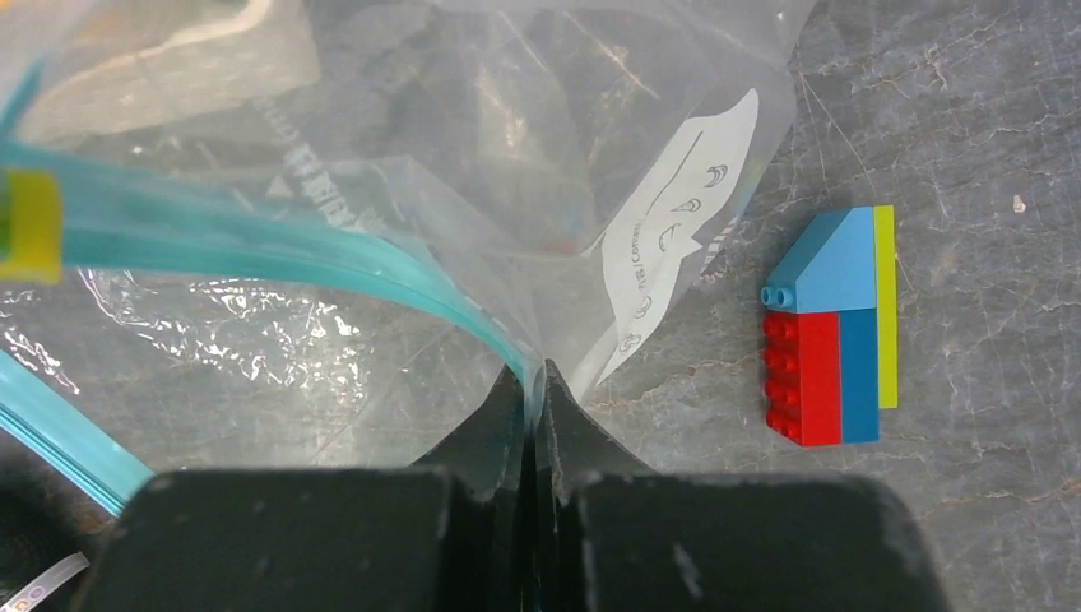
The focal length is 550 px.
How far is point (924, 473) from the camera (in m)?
0.295
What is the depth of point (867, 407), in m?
0.259
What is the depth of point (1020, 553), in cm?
30.0
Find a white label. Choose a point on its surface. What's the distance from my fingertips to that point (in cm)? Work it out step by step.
Where the fingertips would meet: pixel (531, 370), depth ~ 15.0 cm
White label: pixel (685, 190), depth ~ 27.6 cm
Ahead = object depth - fingertip depth = 27.6 - 15.0 = 12.6 cm
Right of the fingertips ~ 7.6 cm
Down from the fingertips ~ -7.6 cm
Total distance = sqrt(ahead**2 + right**2 + down**2) = sqrt(12.6**2 + 7.6**2 + (-7.6)**2) = 16.6 cm
